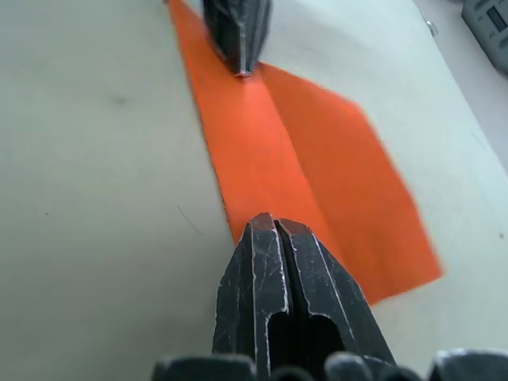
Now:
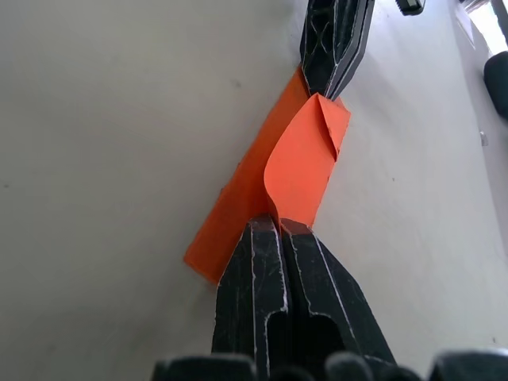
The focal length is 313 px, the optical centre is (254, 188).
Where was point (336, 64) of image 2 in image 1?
[242, 24]
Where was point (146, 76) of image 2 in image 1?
[13, 146]
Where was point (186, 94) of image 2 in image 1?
[73, 143]
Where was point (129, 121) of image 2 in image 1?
[12, 212]
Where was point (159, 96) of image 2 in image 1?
[39, 162]
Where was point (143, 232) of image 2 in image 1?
[79, 333]
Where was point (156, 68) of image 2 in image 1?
[23, 129]
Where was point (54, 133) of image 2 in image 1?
out of view
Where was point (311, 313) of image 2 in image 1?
on the gripper
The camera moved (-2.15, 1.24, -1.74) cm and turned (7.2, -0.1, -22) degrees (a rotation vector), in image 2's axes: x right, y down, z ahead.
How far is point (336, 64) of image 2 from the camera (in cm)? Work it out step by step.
Match in image 1: (242, 24)
Lens distortion: small
Corrected for the turn = (242, 24) rotated by (-7.2, 0.1, 22) degrees = (295, 77)
Disparity in x = 295 - 336 = -41 px
Pixels from centre = 295 - 254 = 41 px
Depth = (focal length * move right - pixels from centre * move ahead) / disparity = (313 * (-2.15) - 41 * (-1.74)) / (-41) = (-672.95 - (-71.34)) / (-41) = -601.61 / (-41) = 14.7 cm
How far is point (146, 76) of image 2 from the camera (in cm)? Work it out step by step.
Match in image 1: (13, 146)
Lens distortion: small
Corrected for the turn = (13, 146) rotated by (-7.2, 0.1, 22) degrees = (45, 100)
Disparity in x = 45 - 146 = -101 px
Pixels from centre = 45 - 254 = -209 px
Depth = (focal length * move right - pixels from centre * move ahead) / disparity = (313 * (-2.15) - (-209) * (-1.74)) / (-101) = (-672.95 - 363.66) / (-101) = -1036.61 / (-101) = 10.3 cm
